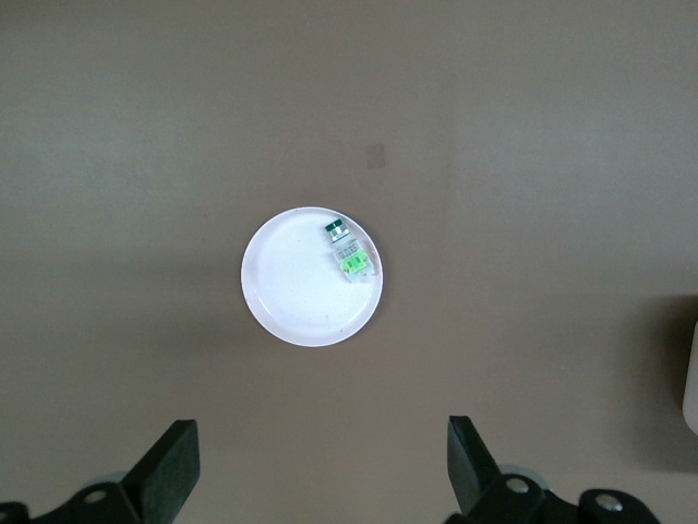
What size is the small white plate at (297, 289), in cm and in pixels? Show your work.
Real size ≈ 18.5 cm
Edges: (241, 277), (382, 277)
Size in the image = 382 − 241 = 141 px
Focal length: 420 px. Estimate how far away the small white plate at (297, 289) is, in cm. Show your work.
Distance = focal length × real size ÷ size in the image = 420 × 18.5 ÷ 141 = 55.1 cm
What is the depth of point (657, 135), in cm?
53.0
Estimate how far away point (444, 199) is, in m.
0.549
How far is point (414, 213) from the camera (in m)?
0.553
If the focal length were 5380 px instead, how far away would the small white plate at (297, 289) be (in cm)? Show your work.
Distance = focal length × real size ÷ size in the image = 5380 × 18.5 ÷ 141 = 705.9 cm
